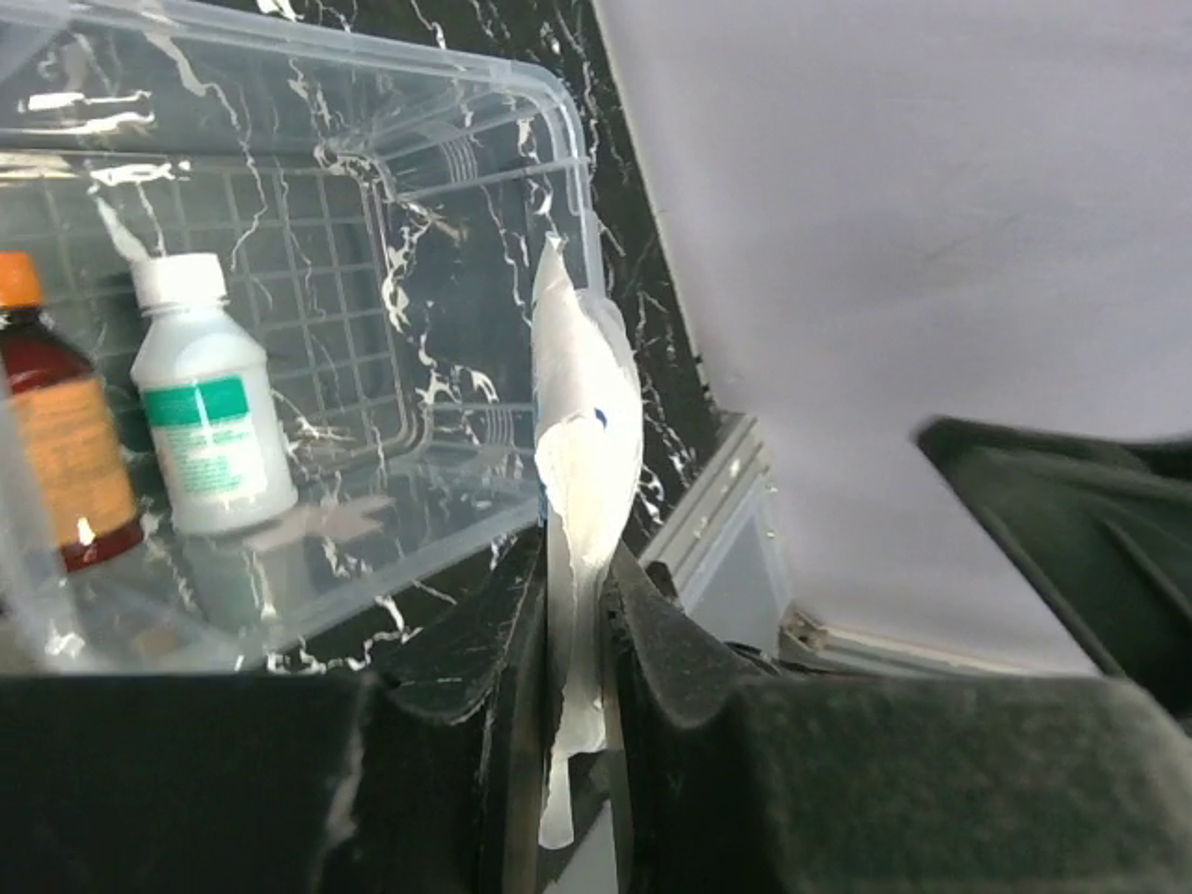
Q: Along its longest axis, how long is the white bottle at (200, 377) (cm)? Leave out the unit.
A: 10.0
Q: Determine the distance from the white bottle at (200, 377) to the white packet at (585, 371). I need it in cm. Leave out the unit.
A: 18.4
